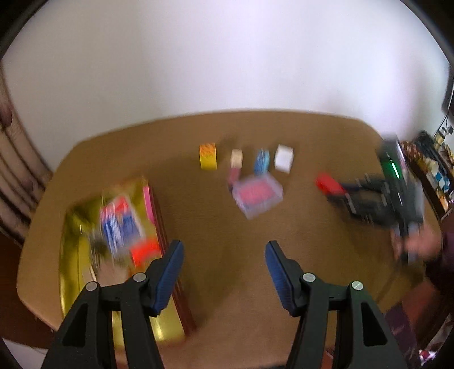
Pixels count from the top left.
- Kindly provide the distance between the pink insert located at (257, 196) and the brown wooden table located at (227, 216). Use mm. Reply in plain English.
- Going straight from the pink insert located at (257, 196) to the brown wooden table located at (227, 216) covers 55 mm.
- For my lab report, what is the width of the white cube located at (284, 157)? Use mm. Reply in plain English.
- The true width of the white cube located at (284, 157) is 35 mm.
